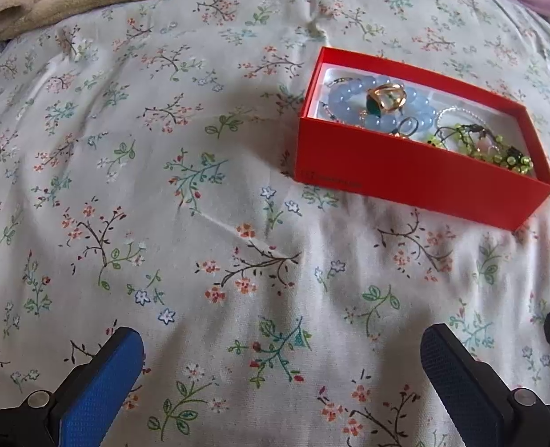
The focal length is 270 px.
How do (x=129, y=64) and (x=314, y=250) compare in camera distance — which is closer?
(x=314, y=250)

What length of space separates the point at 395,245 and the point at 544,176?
0.126 m

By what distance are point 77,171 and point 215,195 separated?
134 mm

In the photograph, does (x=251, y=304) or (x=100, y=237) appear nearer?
(x=251, y=304)

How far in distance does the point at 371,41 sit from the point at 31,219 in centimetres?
38.7

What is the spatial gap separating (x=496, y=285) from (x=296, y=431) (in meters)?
0.161

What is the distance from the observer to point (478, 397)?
61mm

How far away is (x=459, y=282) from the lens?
184 mm

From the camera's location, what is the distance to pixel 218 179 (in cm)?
21.9

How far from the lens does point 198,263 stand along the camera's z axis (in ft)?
0.624

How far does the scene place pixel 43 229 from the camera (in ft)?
0.686

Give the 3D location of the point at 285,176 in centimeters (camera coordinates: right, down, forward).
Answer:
(0.7, -3.2, 22.2)

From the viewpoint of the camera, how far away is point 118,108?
26.9cm

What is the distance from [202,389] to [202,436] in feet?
0.087

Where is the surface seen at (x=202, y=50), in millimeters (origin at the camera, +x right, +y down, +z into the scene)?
(-76, -180, 298)

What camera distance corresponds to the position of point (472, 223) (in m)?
0.205

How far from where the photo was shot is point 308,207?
0.692 feet

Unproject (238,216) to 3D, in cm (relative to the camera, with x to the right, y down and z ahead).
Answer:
(-2.3, -0.5, 20.5)

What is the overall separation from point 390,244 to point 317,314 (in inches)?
2.67

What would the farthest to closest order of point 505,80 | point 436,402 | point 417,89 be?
point 505,80 → point 417,89 → point 436,402

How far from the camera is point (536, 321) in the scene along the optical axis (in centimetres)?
16.7

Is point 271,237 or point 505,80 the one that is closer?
point 271,237

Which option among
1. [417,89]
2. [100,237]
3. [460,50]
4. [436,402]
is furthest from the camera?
[460,50]
